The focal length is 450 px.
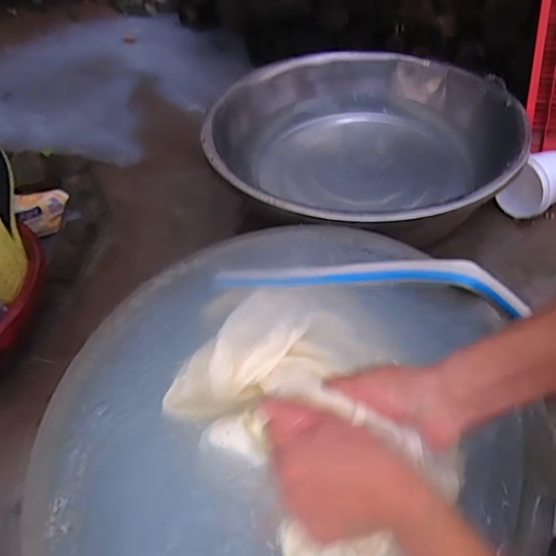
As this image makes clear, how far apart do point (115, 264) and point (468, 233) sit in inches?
28.26

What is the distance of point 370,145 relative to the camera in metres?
1.04

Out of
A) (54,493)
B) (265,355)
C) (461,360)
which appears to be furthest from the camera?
(265,355)

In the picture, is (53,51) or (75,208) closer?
(75,208)

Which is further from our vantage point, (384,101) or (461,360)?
(384,101)

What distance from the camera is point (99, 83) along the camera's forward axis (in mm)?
1352

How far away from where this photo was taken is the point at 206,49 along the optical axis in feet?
4.78

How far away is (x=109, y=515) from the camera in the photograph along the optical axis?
1.453 ft

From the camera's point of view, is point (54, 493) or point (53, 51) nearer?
point (54, 493)

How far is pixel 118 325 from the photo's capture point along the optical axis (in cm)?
57.9

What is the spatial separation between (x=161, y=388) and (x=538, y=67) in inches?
37.38

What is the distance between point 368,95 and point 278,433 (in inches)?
34.73

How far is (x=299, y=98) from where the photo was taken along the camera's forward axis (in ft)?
3.35

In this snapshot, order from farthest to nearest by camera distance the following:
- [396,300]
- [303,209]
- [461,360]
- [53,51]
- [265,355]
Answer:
[53,51]
[303,209]
[396,300]
[265,355]
[461,360]

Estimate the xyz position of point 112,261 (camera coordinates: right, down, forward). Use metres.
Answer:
(-0.327, -0.041, 0.968)

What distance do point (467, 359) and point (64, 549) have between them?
1.196 feet

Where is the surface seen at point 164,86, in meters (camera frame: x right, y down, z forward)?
(-0.343, -0.598, 1.382)

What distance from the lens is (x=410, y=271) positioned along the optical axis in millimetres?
555

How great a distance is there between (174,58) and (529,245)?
1211 millimetres

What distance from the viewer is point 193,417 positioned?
1.667 ft

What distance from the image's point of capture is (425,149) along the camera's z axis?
0.99 m

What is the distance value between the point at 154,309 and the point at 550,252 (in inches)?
27.86

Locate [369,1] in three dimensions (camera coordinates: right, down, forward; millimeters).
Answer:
(232, -700, 1036)
